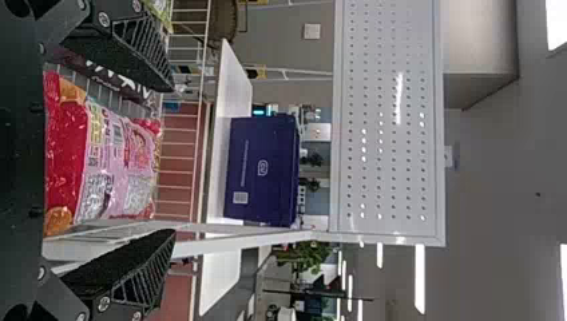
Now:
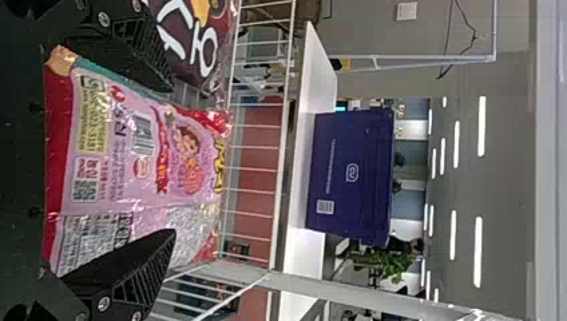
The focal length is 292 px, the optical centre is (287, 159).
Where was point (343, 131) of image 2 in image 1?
[254, 133]
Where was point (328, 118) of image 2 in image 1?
[242, 121]
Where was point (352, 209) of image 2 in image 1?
[263, 198]
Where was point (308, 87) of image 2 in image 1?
[224, 95]
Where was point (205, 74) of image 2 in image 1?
[145, 96]
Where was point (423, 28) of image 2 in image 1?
[325, 47]
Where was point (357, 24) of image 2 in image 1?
[271, 39]
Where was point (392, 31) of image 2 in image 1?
[300, 48]
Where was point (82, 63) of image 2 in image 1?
[87, 98]
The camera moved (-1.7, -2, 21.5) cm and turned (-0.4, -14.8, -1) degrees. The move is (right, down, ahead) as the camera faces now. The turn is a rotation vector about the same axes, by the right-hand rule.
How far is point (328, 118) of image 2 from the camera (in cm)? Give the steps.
Same point in image 1: (242, 121)
Lens distortion: small
Without the rotation = (242, 121) rotated by (0.4, 14.8, 1) degrees = (319, 119)
Shift in x = 319 − 328 = -9 px, too small to triangulate
Depth by eye ≈ 124.3 cm
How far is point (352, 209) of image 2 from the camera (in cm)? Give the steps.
Same point in image 1: (263, 198)
Lens distortion: small
Without the rotation = (263, 198) rotated by (0.4, 14.8, 1) degrees = (338, 197)
Shift in x = 338 − 352 = -14 px
Pixels from centre = 338 − 287 = 51 px
Depth = (focal length × move right − pixels from centre × move ahead) / shift = (292 × (-1.7) − 51 × 21.5) / (-14) = (-496.4 − 1096.5) / (-14) = -1592.9 / (-14) = 113.8 cm
